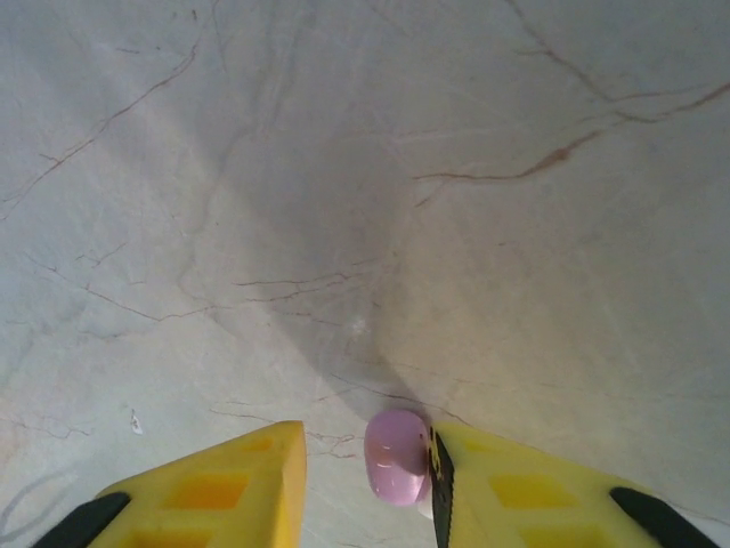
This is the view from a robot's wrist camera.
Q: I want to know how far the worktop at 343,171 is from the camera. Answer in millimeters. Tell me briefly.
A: Maybe 86 millimeters.
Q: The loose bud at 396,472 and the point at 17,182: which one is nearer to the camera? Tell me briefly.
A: Should be the loose bud at 396,472.
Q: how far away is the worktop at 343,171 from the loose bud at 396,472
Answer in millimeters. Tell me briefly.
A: Estimated: 64 millimeters.
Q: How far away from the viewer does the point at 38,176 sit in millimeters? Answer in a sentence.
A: The camera is 129 millimeters from the point at 38,176.
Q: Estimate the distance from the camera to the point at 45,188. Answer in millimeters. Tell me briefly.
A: Around 130 millimeters.
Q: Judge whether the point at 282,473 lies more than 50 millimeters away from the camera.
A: yes
